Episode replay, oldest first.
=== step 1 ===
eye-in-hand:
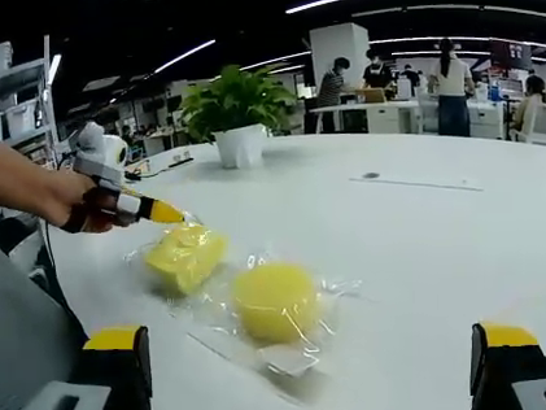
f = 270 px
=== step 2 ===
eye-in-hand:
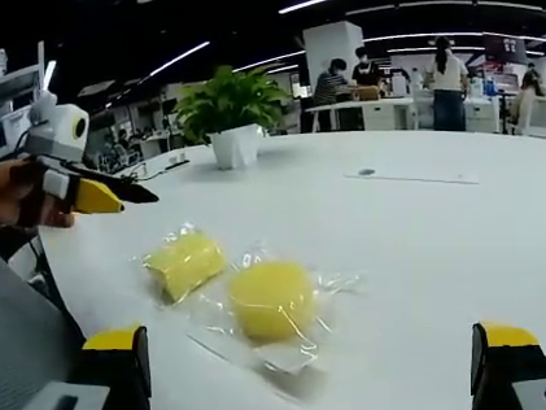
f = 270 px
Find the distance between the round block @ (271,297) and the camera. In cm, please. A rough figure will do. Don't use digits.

twenty-two centimetres

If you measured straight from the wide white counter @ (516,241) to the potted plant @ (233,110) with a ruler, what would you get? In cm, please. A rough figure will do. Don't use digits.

seventy-six centimetres

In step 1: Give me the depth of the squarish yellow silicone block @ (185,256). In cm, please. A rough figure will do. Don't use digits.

thirty-two centimetres

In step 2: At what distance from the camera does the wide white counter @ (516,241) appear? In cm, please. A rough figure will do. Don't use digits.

twenty-four centimetres

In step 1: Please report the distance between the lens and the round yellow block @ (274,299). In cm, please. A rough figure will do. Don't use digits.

twenty-two centimetres

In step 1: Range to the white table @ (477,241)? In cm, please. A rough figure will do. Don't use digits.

twenty-eight centimetres

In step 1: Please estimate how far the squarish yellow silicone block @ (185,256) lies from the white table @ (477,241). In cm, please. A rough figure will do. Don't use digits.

thirty-eight centimetres

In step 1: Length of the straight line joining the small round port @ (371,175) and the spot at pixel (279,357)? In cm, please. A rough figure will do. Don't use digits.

forty-nine centimetres

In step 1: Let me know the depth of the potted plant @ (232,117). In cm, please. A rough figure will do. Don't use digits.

seventy-nine centimetres

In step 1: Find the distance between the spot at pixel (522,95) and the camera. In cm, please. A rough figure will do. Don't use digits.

one hundred ninety centimetres

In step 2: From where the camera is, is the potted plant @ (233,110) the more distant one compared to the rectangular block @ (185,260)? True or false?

true

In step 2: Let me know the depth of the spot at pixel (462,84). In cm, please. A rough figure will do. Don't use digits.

two hundred three centimetres

